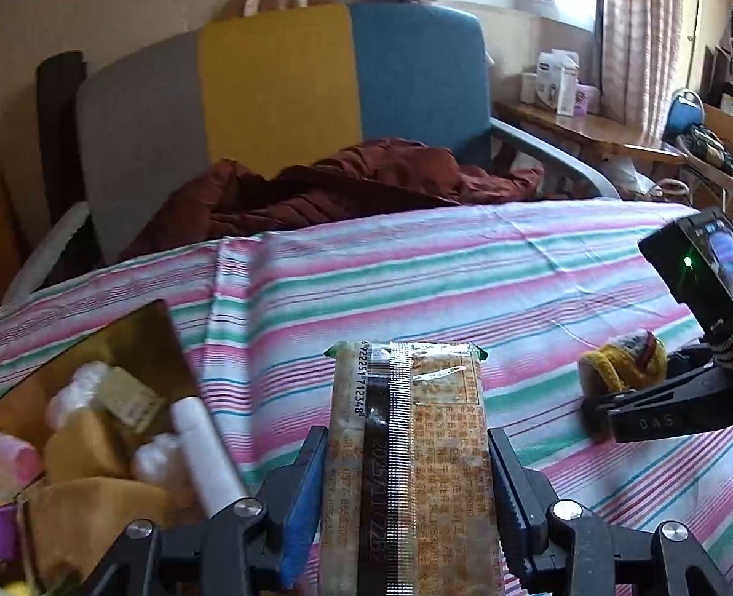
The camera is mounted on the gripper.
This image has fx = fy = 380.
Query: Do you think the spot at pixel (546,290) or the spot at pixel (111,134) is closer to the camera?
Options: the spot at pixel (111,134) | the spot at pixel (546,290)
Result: the spot at pixel (546,290)
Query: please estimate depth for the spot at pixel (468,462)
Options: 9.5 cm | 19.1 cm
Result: 9.5 cm
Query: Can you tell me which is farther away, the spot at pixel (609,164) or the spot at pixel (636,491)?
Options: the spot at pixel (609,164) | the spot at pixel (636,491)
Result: the spot at pixel (609,164)
